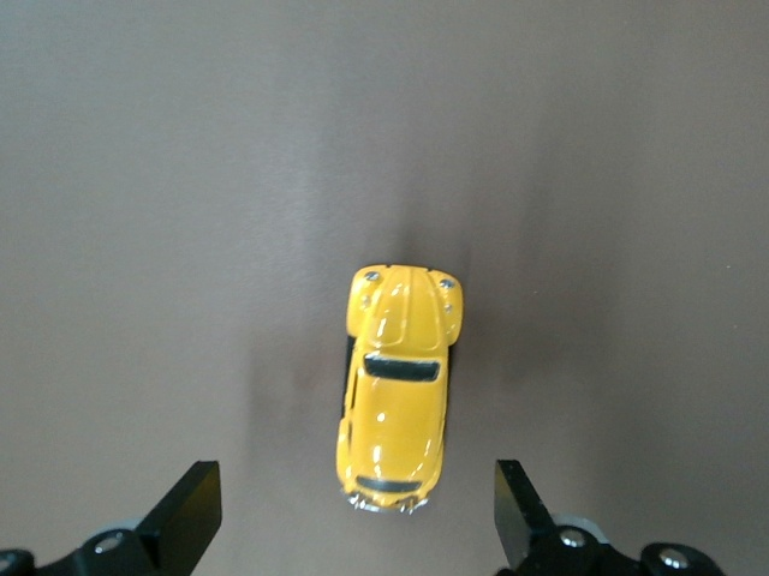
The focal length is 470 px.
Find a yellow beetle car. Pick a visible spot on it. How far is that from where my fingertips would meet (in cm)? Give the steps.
Where the fingertips would meet: pixel (359, 469), depth ~ 16.4 cm
Yellow beetle car: pixel (404, 309), depth ~ 18.4 cm
Ahead = object depth - fingertip depth = 18.4 - 16.4 = 2.0 cm
Right of the fingertips ~ 1.7 cm
Down from the fingertips ~ -5.6 cm
Straight-line distance = sqrt(ahead**2 + right**2 + down**2) = sqrt(2.0**2 + 1.7**2 + (-5.6)**2) = 6.2 cm
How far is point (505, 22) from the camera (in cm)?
19.6
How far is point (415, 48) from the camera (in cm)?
19.7
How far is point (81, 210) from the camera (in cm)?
20.5
